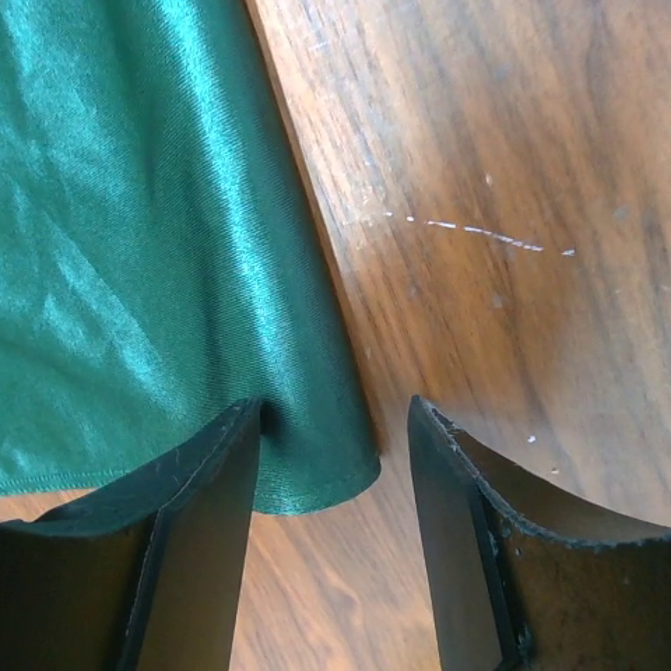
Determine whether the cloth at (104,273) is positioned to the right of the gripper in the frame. no
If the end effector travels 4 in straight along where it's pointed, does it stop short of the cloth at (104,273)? no
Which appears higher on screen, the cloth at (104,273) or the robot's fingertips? the cloth at (104,273)
